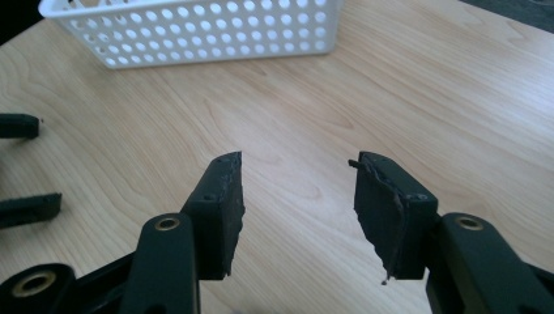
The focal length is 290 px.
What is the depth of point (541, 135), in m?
0.209
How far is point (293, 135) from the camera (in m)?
0.238
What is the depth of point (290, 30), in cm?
24.9
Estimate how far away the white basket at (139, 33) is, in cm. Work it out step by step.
Real span ~ 23.6 cm
Edge pixels: (73, 34), (335, 34)
Apparent span = 335 - 73 = 262 px
Distance = focal length * real span / apparent span = 290 * 23.6 / 262 = 26.1 cm
